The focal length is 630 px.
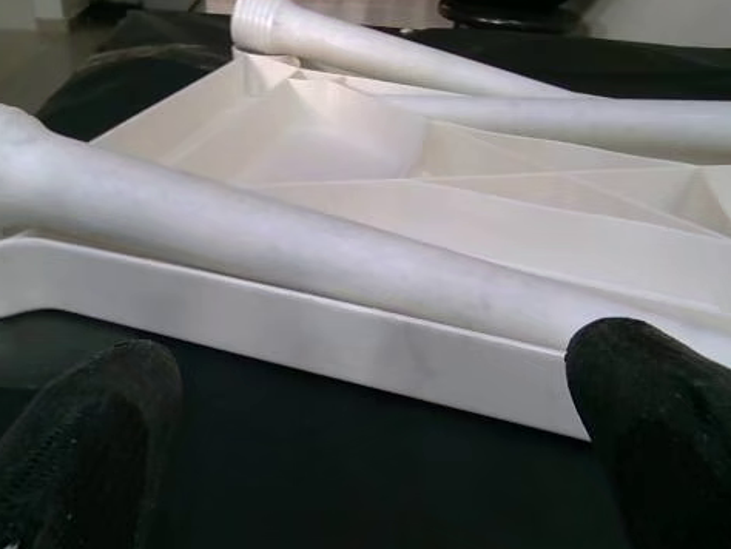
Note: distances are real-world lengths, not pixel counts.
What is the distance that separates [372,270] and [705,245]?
181 mm

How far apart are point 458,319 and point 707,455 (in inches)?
5.51

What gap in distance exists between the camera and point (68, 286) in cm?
22.5

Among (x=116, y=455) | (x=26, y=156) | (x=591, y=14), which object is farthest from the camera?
(x=591, y=14)

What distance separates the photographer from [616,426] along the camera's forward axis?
0.09 meters

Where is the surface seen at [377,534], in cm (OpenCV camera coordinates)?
(0.3, 7.9, 19.0)

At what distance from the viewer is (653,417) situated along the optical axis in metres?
0.08

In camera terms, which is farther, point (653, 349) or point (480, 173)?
point (480, 173)

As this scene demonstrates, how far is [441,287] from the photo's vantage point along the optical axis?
209 millimetres

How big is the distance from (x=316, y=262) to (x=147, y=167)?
0.227 ft

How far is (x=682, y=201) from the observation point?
0.36 metres

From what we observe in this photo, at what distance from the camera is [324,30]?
1.527 feet

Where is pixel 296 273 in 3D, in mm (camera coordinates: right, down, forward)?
(-23, 0, 209)

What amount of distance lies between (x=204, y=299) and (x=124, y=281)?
31mm

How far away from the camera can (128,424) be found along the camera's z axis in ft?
0.25

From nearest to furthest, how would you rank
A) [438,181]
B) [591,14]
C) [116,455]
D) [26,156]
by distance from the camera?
[116,455], [26,156], [438,181], [591,14]

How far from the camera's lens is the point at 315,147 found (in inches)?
16.26

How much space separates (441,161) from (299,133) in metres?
0.10

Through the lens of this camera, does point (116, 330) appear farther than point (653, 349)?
Yes

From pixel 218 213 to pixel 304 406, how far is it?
76 mm

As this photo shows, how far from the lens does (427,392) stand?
219 millimetres

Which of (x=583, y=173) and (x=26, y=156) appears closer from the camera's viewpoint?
(x=26, y=156)

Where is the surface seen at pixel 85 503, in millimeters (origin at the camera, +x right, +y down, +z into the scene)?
(-30, 25, 65)
